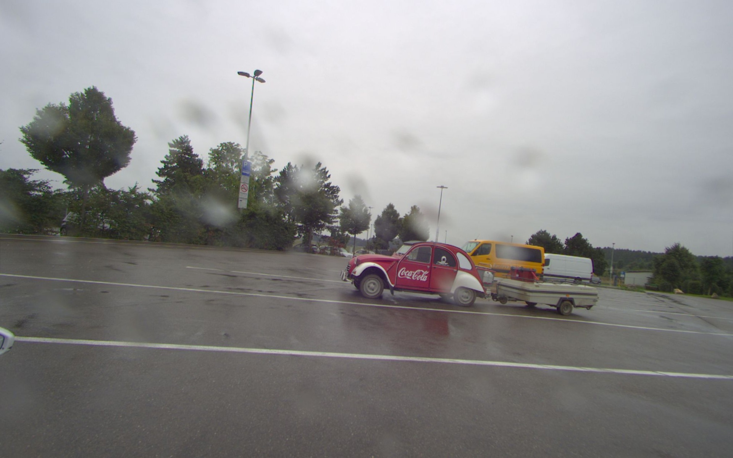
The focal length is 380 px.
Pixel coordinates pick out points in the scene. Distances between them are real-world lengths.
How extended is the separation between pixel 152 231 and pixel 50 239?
190 inches

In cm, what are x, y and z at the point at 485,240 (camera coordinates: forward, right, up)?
(2138, 667, -7)

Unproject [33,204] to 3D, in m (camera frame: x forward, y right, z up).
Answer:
(14.46, -12.87, 1.31)

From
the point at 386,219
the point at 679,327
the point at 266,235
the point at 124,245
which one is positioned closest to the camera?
the point at 679,327

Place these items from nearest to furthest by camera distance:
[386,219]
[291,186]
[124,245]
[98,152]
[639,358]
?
[639,358] → [124,245] → [98,152] → [386,219] → [291,186]

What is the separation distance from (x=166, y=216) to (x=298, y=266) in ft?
28.4

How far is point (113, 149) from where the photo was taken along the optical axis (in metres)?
16.1

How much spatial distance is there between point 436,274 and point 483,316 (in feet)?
5.05

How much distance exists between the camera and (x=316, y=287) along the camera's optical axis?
9.71 meters

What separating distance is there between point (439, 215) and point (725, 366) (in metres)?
43.2

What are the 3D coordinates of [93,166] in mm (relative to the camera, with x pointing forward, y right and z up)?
(15825, -11542, 2958)

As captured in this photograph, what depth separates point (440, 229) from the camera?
161 feet

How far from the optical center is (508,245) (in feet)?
70.6

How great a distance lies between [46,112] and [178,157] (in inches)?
1518

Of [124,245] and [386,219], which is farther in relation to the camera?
[386,219]

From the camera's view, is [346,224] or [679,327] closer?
[679,327]

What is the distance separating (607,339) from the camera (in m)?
7.55

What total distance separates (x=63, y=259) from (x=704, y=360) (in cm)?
1376

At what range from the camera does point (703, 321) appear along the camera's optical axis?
42.0 ft

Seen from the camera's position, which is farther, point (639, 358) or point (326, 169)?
point (326, 169)

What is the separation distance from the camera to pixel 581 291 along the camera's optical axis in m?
10.0

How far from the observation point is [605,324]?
9.38 meters

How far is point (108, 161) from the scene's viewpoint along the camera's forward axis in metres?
16.1
